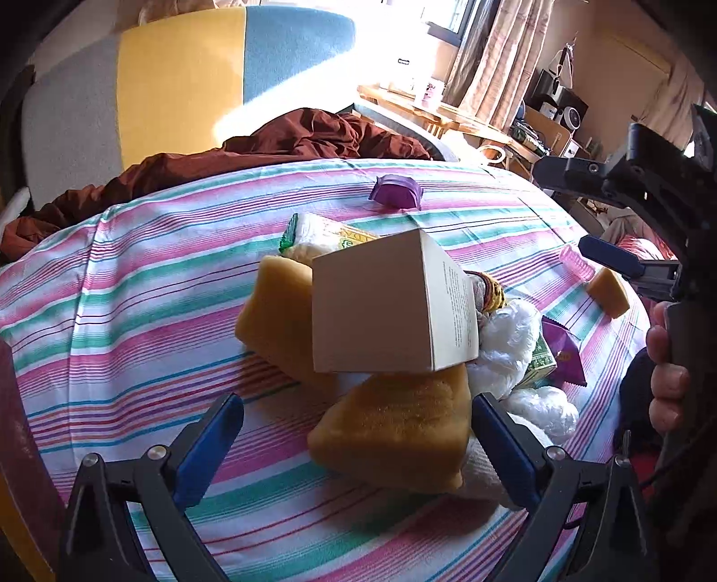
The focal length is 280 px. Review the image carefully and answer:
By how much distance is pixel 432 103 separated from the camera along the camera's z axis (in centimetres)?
99.3

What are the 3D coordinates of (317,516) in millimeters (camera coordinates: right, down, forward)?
(-21, 108, 116)

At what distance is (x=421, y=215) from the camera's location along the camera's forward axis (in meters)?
0.312

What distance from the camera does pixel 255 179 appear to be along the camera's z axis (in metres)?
0.290

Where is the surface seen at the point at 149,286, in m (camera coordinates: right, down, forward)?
(-0.167, -0.022, 0.176)

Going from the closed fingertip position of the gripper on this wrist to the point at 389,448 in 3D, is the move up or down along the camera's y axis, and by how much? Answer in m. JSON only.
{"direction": "down", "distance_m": 0.018}

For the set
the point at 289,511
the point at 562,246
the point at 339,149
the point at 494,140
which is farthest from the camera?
the point at 494,140

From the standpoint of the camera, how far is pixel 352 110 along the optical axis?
0.756m

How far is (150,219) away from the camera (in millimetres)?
219

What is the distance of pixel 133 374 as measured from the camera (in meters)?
0.137

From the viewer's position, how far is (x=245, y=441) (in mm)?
133

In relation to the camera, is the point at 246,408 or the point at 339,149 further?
the point at 339,149

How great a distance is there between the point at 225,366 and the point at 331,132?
536 millimetres

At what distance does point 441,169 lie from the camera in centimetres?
42.8

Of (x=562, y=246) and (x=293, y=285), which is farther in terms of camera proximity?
(x=562, y=246)

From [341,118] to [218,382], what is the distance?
22.75 inches

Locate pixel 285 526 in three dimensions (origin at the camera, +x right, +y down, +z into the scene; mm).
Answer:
(-37, 111, 108)

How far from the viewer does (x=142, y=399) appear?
129mm

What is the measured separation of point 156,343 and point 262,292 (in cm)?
9.3

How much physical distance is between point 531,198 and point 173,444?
683mm

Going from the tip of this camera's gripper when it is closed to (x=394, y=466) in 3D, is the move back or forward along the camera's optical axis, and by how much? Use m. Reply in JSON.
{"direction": "back", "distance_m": 0.031}

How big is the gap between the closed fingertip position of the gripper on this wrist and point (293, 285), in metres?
0.060

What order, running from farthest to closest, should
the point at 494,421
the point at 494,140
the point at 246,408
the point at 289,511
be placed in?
the point at 494,140, the point at 246,408, the point at 289,511, the point at 494,421

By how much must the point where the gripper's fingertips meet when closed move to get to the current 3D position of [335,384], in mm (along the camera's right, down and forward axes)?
(-11, 3, 15)

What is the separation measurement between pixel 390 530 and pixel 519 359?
0.434 feet

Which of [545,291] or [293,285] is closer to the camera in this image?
[293,285]

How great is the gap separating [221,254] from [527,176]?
206.3 cm
